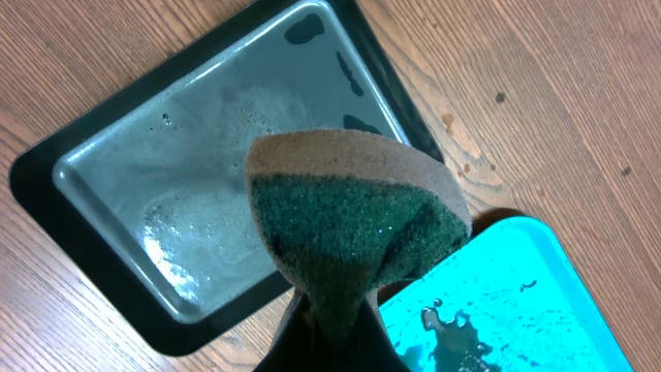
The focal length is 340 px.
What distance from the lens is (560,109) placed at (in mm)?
310

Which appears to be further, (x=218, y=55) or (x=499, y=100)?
(x=499, y=100)

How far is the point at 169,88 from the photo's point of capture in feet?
0.842

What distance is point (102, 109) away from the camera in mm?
230

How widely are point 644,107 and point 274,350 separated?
0.423 meters

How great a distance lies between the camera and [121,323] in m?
0.291

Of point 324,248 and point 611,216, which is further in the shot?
point 611,216

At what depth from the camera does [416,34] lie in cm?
28.2

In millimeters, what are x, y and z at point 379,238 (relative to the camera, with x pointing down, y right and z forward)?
(11, 11, 75)

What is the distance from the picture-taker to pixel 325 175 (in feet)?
0.237

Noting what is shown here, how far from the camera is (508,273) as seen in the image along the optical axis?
0.328 m

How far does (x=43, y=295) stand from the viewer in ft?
0.911

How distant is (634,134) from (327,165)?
39.3 centimetres

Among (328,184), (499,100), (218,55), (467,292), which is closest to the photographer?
(328,184)

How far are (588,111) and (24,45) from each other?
0.477 m

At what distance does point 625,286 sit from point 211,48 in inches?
18.41

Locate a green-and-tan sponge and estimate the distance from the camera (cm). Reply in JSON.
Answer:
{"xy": [351, 216], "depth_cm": 7.3}

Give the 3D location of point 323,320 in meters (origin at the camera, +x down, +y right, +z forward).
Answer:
(0.030, -0.002, 0.074)
